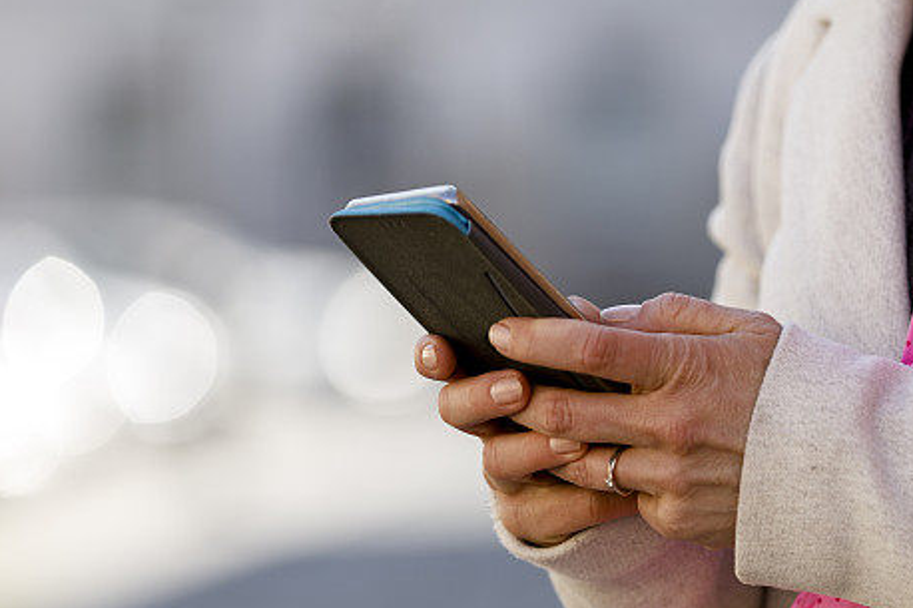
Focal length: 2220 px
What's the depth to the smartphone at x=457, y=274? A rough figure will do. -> 89 centimetres
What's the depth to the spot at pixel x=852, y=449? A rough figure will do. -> 89 centimetres
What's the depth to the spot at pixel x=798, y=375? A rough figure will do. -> 90 centimetres
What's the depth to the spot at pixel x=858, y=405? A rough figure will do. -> 90 centimetres
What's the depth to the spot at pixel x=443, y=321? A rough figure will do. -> 92 centimetres
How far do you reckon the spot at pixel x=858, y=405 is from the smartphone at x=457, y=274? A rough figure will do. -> 17 centimetres
